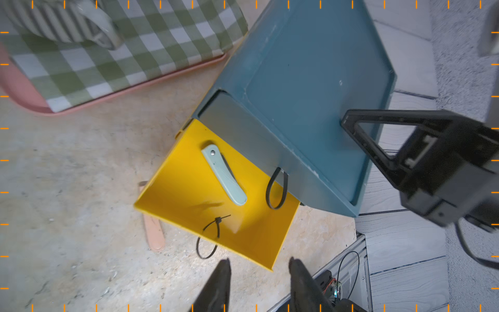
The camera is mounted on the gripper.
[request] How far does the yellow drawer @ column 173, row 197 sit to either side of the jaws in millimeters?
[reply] left by 105
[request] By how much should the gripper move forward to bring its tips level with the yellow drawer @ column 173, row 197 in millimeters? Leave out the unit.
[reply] 120
